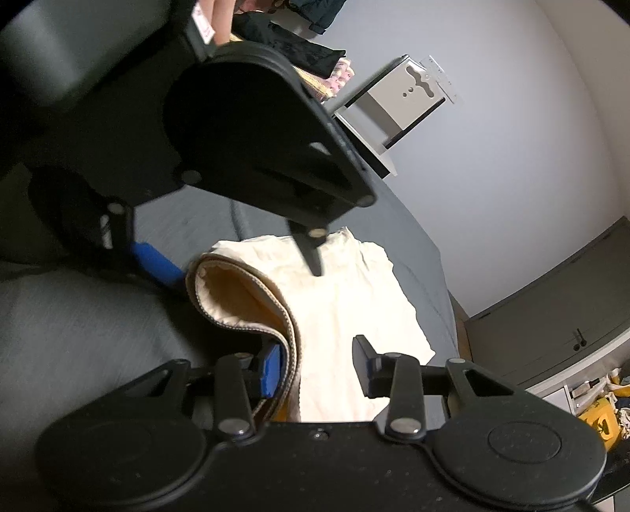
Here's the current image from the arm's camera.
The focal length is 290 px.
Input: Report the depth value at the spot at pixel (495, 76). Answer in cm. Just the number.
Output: 120
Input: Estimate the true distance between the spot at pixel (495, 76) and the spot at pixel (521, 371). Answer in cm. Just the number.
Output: 209
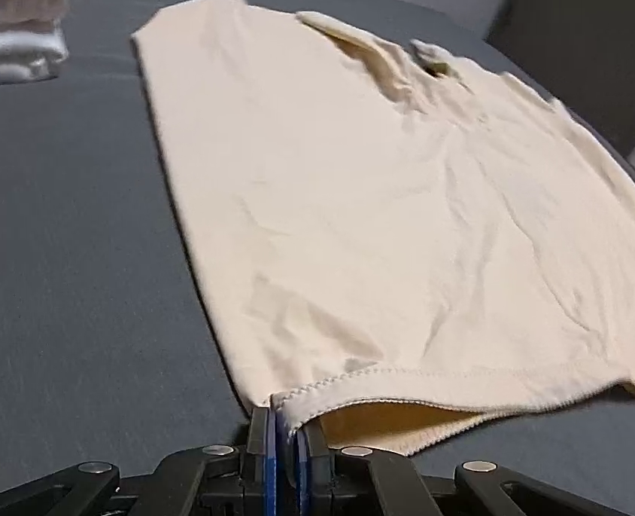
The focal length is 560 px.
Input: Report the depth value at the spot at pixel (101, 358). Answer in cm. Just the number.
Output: 15
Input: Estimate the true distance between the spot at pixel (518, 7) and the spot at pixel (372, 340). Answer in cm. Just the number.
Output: 241
